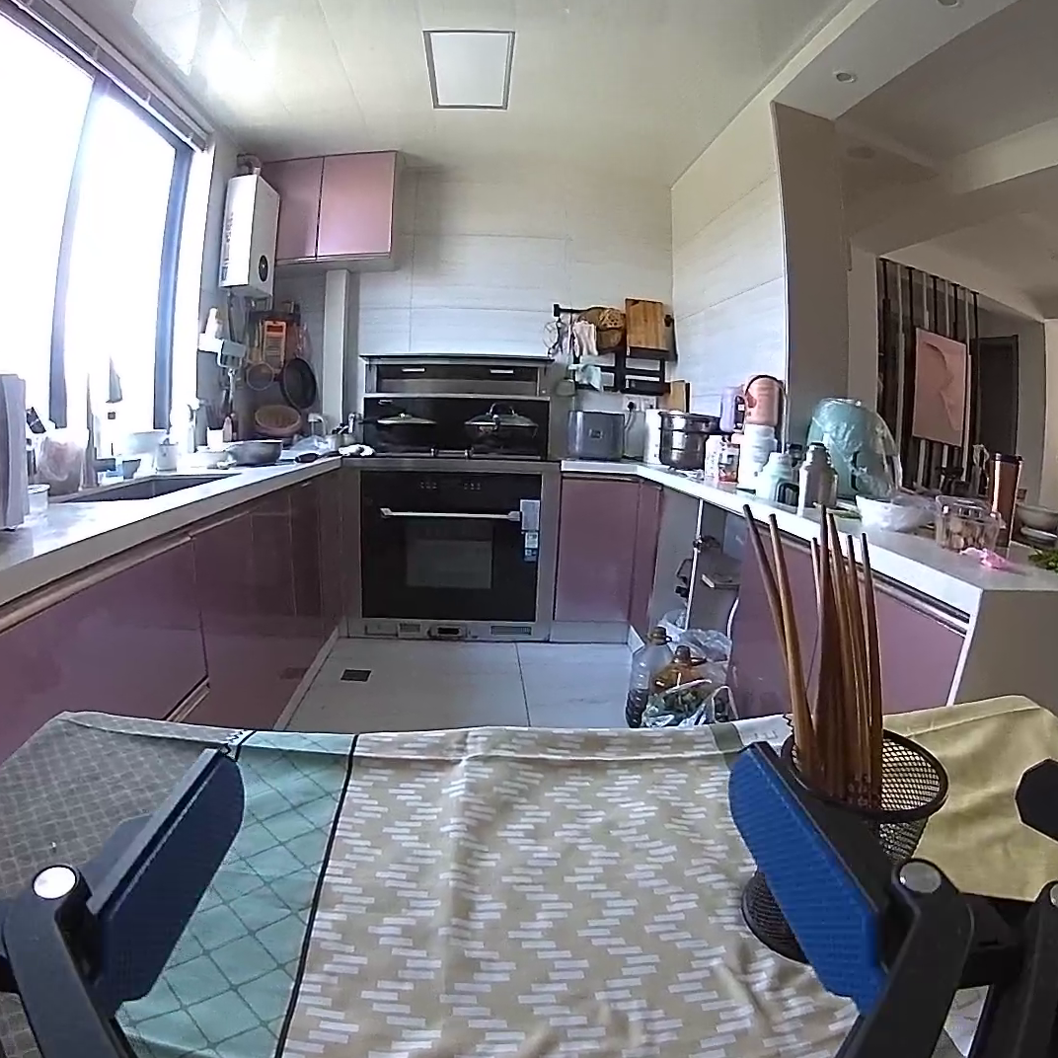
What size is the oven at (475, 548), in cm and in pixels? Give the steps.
True span ~ 84.4 cm
Edges: (354, 548), (555, 548)
Span in pixels = 555 - 354 = 201 px
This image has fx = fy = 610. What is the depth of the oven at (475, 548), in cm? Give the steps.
Depth = focal length * true span / span in pixels = 610 * 84.4 / 201 = 256.1 cm
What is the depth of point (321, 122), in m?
1.992
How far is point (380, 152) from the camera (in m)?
2.330
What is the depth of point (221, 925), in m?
0.248
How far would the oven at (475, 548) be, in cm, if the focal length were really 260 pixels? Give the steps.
Depth = focal length * true span / span in pixels = 260 * 84.4 / 201 = 109.2 cm
